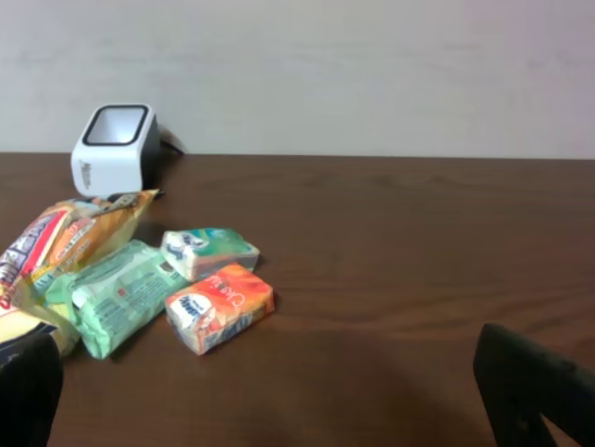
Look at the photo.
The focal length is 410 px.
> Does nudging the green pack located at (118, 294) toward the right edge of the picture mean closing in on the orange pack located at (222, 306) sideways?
Yes.
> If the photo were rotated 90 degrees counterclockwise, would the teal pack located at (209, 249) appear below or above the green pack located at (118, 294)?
Above.
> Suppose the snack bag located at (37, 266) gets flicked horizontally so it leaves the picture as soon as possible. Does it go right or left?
Left.
